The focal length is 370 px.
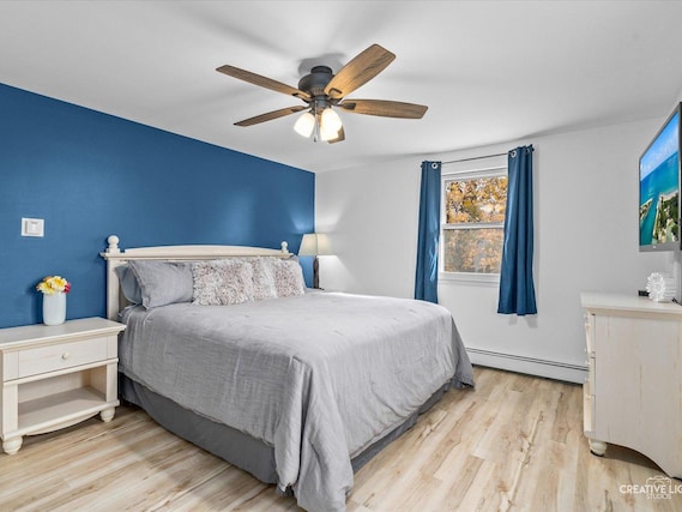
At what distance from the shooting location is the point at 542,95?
8.58ft

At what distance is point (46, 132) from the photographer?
8.41 feet

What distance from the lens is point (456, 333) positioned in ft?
10.1

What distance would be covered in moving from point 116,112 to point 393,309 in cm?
268

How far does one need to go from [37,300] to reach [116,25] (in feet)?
6.27

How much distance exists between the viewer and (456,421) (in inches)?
102

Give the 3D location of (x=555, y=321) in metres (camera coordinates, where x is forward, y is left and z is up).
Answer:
(3.50, -1.98, -0.61)

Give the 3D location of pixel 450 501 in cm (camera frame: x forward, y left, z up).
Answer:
(176, -51, -116)

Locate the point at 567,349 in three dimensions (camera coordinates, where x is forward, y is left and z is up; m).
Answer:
(3.43, -2.05, -0.85)

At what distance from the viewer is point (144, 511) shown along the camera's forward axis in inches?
64.0

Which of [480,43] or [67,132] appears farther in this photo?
[67,132]

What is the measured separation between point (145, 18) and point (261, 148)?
2189 mm

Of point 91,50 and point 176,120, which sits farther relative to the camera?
point 176,120

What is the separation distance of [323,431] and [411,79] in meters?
2.09

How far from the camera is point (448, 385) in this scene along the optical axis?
3.15 metres

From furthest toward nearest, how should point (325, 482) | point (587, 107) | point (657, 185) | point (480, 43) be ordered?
point (587, 107)
point (657, 185)
point (480, 43)
point (325, 482)

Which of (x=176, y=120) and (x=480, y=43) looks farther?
(x=176, y=120)

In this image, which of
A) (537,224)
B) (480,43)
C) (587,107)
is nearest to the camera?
(480,43)

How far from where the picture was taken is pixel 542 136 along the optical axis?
3507 mm

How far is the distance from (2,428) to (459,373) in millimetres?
3124

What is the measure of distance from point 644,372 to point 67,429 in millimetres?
3489

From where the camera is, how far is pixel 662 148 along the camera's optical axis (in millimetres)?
2263

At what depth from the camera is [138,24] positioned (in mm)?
1767
